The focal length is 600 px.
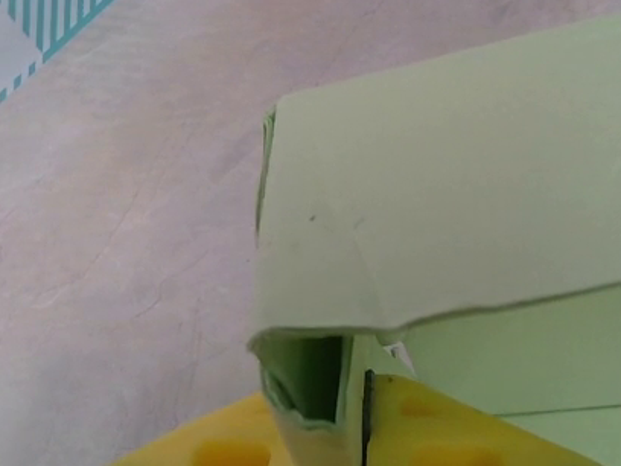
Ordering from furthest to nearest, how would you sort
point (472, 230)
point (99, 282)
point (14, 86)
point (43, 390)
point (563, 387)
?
point (14, 86)
point (99, 282)
point (43, 390)
point (563, 387)
point (472, 230)

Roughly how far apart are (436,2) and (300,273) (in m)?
0.230

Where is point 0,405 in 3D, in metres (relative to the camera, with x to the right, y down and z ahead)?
(-0.102, 0.057, 0.207)

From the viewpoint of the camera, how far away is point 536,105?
0.060m

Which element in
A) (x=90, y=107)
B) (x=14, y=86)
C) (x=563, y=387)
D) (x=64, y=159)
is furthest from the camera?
(x=14, y=86)

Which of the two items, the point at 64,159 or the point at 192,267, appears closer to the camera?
the point at 192,267

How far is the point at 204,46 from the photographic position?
0.302 meters

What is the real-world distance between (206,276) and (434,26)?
0.139 metres

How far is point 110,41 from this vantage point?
0.342 meters

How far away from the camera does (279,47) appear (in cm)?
27.6

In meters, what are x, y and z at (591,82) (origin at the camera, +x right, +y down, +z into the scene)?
(0.029, -0.016, 0.060)

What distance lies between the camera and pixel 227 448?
72mm

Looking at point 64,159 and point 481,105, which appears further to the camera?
point 64,159

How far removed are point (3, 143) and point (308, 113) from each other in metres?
0.290

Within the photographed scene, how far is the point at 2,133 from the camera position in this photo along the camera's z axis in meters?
0.320

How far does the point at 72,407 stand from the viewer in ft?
0.641

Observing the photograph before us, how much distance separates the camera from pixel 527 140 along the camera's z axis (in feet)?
0.188

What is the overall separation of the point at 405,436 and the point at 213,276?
142mm

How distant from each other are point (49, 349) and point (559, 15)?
223mm

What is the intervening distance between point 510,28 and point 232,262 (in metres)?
0.140

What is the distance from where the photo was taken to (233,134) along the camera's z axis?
0.815ft

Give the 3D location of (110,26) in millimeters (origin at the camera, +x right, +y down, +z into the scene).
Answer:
(-120, -123, 355)

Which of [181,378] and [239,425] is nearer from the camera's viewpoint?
[239,425]
